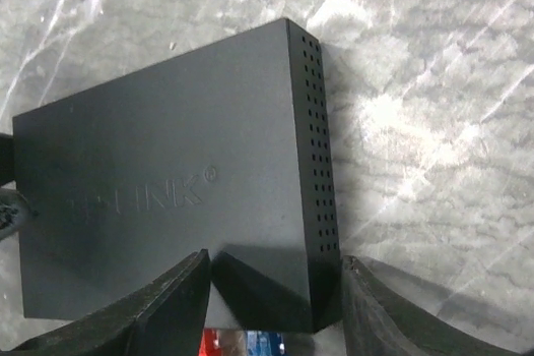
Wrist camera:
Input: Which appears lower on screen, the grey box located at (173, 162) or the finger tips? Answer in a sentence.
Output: In the photo, the finger tips appear lower than the grey box located at (173, 162).
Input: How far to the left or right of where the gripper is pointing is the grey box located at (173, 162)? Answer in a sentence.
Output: To line the gripper up with the grey box located at (173, 162), it needs to move 0.037 m left.
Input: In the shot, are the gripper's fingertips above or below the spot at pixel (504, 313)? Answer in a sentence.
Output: In the shot, the gripper's fingertips are above the spot at pixel (504, 313).
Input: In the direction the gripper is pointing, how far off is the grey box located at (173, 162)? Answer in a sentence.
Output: Along where the gripper points, the separation between its tips and the grey box located at (173, 162) is 0.035 m.
